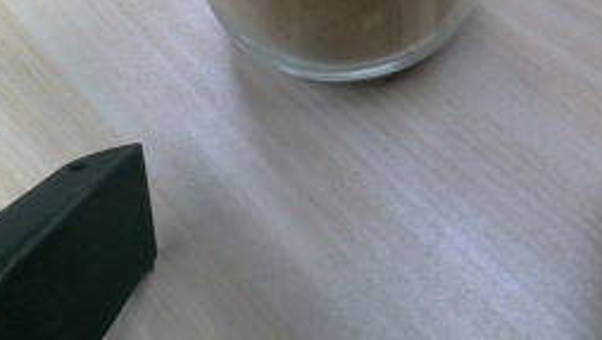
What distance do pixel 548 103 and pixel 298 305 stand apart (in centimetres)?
6.1

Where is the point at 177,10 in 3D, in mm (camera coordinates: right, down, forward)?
(-27, -35, 114)

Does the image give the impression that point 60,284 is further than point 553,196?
No

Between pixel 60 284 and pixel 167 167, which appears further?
pixel 167 167

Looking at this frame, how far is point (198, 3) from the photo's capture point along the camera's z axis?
0.115 m

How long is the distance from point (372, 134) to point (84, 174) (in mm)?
51

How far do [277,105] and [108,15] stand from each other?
4.4cm

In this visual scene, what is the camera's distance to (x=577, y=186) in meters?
0.091

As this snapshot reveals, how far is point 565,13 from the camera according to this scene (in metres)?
0.105

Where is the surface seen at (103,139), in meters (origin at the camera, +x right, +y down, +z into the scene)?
(-0.037, -0.006, 0.103)

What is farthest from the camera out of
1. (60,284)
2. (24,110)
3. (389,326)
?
(24,110)

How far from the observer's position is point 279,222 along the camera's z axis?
94 millimetres

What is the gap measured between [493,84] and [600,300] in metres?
0.044

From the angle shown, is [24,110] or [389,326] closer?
[389,326]

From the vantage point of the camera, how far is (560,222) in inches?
3.49

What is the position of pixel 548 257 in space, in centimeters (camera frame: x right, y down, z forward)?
(4.3, 1.5, 8.7)

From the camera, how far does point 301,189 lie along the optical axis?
0.096 metres

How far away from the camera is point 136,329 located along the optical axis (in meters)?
0.089

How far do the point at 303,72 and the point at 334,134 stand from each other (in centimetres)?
1.3

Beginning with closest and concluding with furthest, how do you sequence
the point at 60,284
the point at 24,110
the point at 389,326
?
the point at 60,284 < the point at 389,326 < the point at 24,110

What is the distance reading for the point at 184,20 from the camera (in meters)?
0.113

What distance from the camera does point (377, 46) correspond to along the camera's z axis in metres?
0.087
